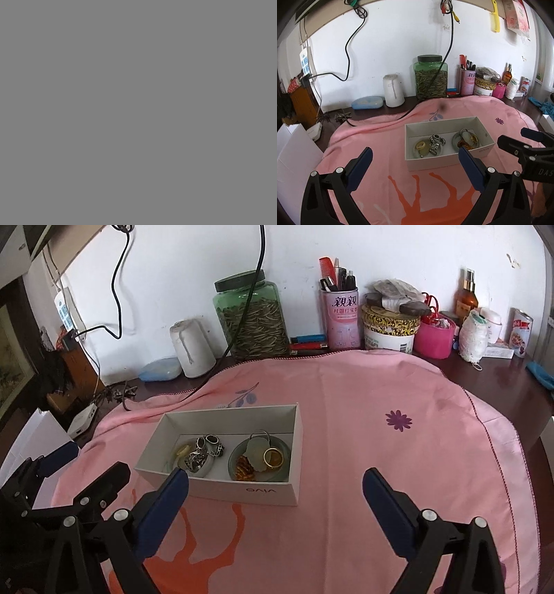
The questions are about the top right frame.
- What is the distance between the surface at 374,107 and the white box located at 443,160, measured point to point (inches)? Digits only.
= 12.9
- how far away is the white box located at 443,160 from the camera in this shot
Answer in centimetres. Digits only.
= 17.9
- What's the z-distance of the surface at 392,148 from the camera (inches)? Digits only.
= 9.7
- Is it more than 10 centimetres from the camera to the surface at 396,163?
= yep
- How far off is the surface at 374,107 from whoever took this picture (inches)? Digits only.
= 15.7
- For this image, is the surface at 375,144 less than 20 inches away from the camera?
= yep
